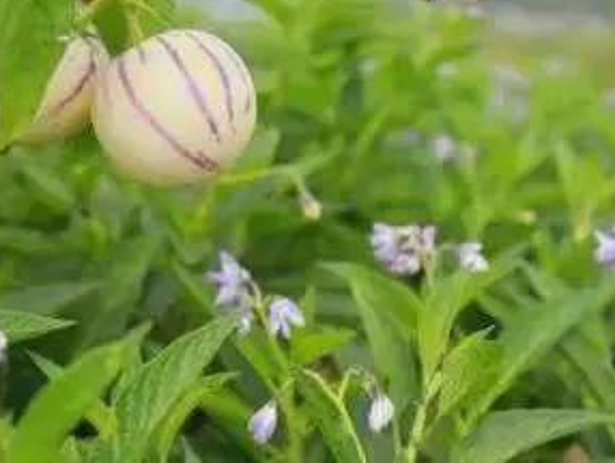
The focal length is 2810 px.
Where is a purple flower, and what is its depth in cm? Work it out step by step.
Location: (403, 246)
Endpoints: (370, 246), (433, 248)
Apparent size = √((433 − 370)² + (248 − 246)²) = 63 px
Actual size ≈ 3.8 cm
Depth = focal length × actual size / apparent size = 2810 × 3.8 / 63 = 169.5 cm
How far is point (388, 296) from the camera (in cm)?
158.9
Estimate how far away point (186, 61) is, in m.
1.33
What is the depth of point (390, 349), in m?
1.56
